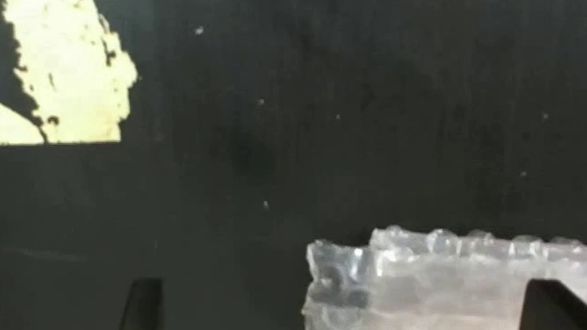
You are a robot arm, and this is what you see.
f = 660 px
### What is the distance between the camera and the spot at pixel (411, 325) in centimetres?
Roughly 18.8 cm

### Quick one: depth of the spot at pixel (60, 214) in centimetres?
Roughly 18.8 cm

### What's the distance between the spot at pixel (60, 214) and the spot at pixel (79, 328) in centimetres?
Roughly 4.1 cm

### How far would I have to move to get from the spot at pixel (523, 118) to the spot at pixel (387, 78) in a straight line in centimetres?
Roughly 3.4 cm

